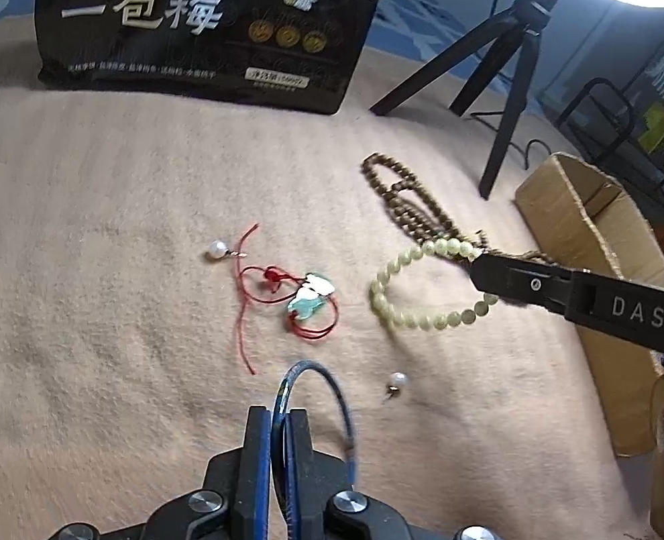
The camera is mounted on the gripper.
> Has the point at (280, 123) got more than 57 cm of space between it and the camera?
no
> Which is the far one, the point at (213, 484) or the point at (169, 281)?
the point at (169, 281)
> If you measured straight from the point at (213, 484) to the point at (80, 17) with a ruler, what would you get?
29 cm
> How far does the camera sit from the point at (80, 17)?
20 cm
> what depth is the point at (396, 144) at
33 cm
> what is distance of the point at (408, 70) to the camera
44 cm
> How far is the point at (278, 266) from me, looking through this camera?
21 cm
